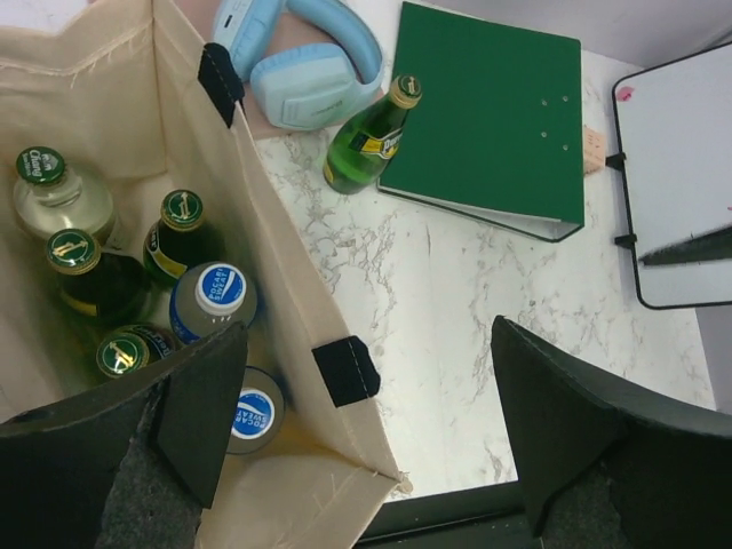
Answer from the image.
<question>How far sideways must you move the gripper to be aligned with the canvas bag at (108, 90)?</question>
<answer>Left 0.173 m</answer>
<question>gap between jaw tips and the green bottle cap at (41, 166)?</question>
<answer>0.275 m</answer>
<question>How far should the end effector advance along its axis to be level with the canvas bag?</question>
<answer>0.201 m</answer>
